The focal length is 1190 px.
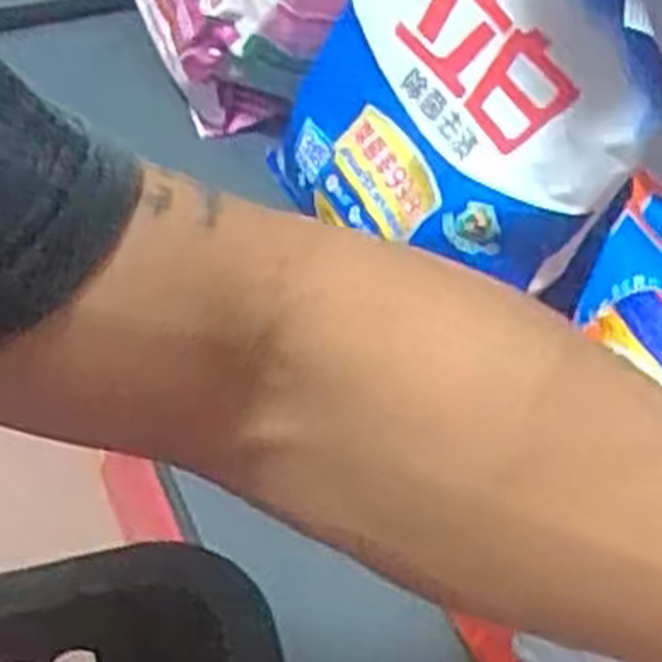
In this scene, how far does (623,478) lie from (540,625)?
0.05 meters

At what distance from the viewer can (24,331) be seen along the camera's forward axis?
0.28 metres

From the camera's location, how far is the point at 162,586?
0.40m

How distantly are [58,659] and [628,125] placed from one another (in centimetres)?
32.3

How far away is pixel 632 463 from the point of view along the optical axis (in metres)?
0.30

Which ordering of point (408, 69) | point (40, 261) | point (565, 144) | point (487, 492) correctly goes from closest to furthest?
1. point (40, 261)
2. point (487, 492)
3. point (565, 144)
4. point (408, 69)

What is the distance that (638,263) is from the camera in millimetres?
479

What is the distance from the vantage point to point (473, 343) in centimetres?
31.0

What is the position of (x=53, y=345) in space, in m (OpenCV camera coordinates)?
(-0.065, 0.003, 0.285)

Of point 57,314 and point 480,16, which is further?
point 480,16

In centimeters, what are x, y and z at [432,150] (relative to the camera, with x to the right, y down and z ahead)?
(5.2, -9.3, 60.6)

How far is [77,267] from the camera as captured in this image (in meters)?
0.28

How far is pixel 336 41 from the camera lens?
2.156 feet

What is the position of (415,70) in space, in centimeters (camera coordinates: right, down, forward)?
(4.4, -13.6, 61.7)

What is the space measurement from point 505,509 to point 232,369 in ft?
0.26

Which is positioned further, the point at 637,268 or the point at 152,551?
the point at 637,268

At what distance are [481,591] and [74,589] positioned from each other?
0.15 meters

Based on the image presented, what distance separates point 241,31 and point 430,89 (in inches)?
5.35

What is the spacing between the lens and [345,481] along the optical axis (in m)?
0.32

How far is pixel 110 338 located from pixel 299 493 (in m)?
0.07

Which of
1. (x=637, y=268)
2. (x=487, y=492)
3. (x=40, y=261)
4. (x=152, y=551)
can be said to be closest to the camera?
(x=40, y=261)

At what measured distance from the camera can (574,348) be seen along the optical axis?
31.3 cm

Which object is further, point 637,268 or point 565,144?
point 565,144
